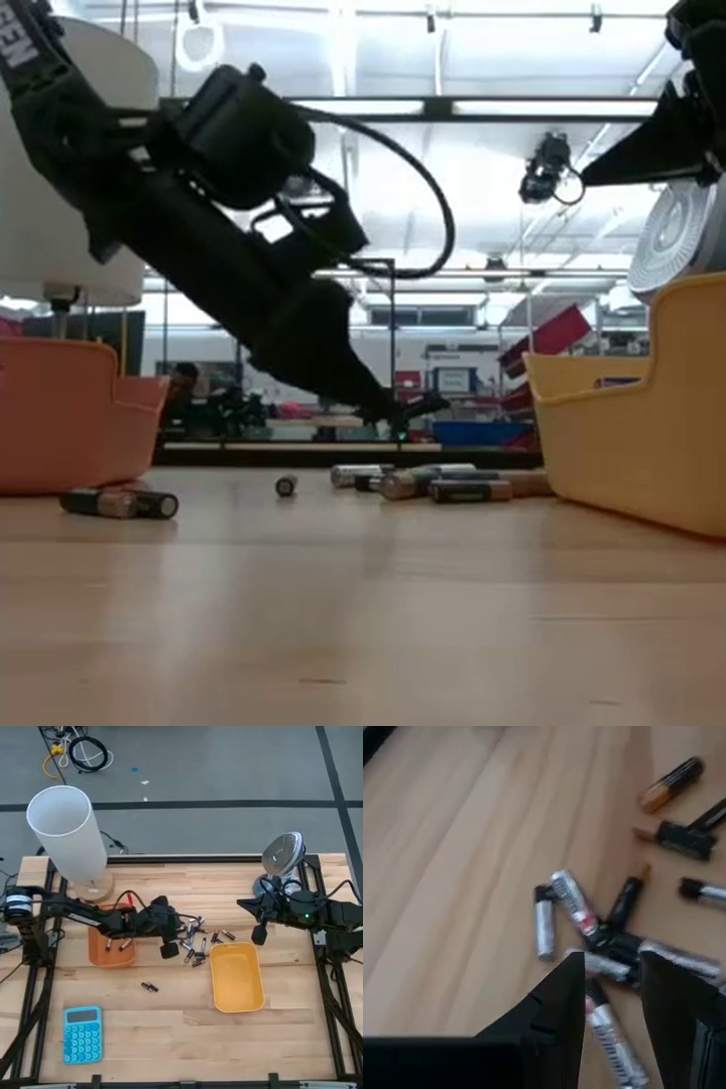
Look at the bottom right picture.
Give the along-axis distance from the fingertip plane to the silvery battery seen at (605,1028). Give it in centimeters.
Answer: 1.6 centimetres more.
